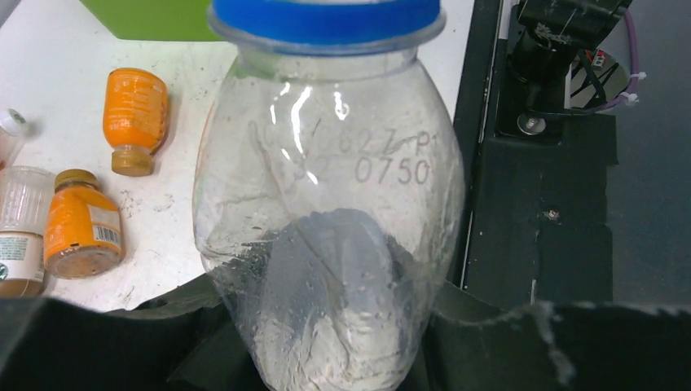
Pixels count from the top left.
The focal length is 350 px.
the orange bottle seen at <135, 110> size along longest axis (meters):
0.122
